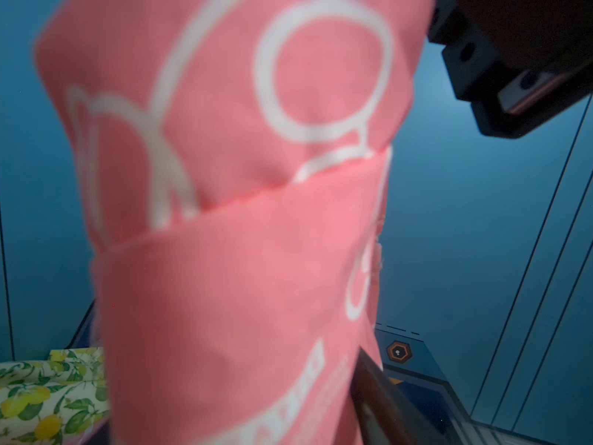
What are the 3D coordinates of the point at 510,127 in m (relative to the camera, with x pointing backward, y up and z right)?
(-0.103, 0.034, 0.080)

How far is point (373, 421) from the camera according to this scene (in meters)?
0.07

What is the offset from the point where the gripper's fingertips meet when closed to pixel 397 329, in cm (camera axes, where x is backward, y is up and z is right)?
(-39.5, -13.6, 19.6)

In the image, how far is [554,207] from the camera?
1.415 ft

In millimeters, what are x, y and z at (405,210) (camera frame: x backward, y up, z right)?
(-434, 18, 176)

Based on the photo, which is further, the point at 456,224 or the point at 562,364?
the point at 562,364

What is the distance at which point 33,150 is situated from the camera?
0.34m

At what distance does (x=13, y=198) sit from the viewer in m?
0.32

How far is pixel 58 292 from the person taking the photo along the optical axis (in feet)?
1.37

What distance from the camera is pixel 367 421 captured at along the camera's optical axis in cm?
7.5

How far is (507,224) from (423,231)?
4.93 inches

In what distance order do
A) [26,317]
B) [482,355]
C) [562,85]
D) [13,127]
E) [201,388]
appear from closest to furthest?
[201,388] → [562,85] → [13,127] → [26,317] → [482,355]

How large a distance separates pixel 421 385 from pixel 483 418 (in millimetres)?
139

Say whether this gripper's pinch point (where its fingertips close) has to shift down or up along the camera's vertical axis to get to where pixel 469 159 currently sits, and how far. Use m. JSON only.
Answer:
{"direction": "up", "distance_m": 0.140}

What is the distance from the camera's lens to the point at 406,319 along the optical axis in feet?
1.58

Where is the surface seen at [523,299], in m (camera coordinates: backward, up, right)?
(-0.465, -0.121, 0.376)

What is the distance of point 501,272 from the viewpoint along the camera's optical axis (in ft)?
1.49

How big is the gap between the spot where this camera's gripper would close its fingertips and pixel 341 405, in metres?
0.03

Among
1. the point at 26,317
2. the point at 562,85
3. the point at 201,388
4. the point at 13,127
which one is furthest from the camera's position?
the point at 26,317

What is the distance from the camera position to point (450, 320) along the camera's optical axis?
47.8cm

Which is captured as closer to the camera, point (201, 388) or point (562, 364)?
point (201, 388)

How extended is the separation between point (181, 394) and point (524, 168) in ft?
1.73

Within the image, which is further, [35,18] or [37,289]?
[37,289]

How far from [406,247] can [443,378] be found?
250 millimetres

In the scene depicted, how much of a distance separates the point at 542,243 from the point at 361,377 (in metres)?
0.52

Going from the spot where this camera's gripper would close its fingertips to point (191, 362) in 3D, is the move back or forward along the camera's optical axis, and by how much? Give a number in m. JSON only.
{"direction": "back", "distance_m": 0.034}

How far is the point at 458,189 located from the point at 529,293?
0.21m
